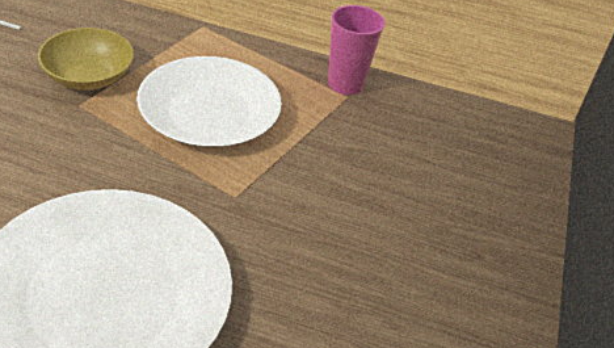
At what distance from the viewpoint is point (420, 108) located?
1.061 metres

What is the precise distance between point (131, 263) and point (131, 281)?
2.4cm

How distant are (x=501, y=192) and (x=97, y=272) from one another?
0.486m

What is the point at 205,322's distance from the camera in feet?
2.450

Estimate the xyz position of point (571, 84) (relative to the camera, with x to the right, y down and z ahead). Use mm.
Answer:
(750, -255, 2266)

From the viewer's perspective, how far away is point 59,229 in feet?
2.670

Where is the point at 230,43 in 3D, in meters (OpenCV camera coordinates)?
(-0.111, -0.188, 1.116)

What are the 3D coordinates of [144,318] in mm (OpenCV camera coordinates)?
(-158, 141, 756)

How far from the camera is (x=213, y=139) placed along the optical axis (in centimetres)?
94.8

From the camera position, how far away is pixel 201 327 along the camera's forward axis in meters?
0.742

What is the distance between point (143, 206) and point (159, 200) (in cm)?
1.8

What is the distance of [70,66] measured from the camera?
1.027 meters

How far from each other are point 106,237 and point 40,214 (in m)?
0.074

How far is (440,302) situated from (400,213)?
12.7cm

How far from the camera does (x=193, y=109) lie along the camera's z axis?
992 mm

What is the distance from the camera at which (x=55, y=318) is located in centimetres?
74.3

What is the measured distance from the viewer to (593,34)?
8.143 ft
